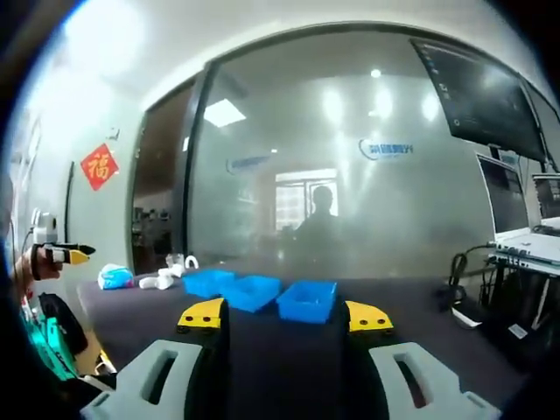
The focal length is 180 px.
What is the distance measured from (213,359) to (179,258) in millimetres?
849

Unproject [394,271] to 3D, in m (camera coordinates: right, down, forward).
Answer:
(0.419, 0.223, 0.636)

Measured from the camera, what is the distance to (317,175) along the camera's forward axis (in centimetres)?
74.6

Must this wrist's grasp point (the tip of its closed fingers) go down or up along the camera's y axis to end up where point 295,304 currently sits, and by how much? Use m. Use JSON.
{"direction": "down", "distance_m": 0.136}

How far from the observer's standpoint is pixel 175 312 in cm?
35.1

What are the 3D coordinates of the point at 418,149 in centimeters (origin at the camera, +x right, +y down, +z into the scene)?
(54.8, -28.4, 61.1)

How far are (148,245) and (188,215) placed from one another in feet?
2.370

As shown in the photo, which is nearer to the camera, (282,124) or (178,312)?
(178,312)

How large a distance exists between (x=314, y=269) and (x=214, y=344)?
2.337ft

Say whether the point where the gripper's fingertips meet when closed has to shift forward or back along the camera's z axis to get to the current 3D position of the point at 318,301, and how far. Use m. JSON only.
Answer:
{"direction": "forward", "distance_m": 0.345}

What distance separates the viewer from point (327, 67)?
738 millimetres

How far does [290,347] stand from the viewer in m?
0.268

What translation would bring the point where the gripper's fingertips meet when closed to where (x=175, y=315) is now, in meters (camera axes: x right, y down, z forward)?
(-0.288, 0.186, 0.212)

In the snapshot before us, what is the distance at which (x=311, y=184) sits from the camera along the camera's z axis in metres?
0.752

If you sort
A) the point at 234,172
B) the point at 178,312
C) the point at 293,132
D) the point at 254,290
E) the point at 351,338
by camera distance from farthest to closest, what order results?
the point at 234,172
the point at 293,132
the point at 254,290
the point at 178,312
the point at 351,338

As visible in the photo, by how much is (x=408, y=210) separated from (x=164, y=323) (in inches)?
33.83

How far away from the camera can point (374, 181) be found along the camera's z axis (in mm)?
673

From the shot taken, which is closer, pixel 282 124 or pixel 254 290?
pixel 254 290

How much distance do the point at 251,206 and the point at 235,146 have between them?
0.334m

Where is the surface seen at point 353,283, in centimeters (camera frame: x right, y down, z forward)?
(23.9, 25.2, 63.7)

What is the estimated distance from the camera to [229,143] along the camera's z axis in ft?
2.930

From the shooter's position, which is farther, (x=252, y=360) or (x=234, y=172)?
(x=234, y=172)

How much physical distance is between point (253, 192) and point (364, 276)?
604 millimetres

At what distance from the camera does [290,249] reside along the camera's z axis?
0.773 metres

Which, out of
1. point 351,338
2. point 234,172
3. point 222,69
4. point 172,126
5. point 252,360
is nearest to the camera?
point 351,338

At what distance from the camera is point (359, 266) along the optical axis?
0.682m

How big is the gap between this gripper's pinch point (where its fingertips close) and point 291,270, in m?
0.664
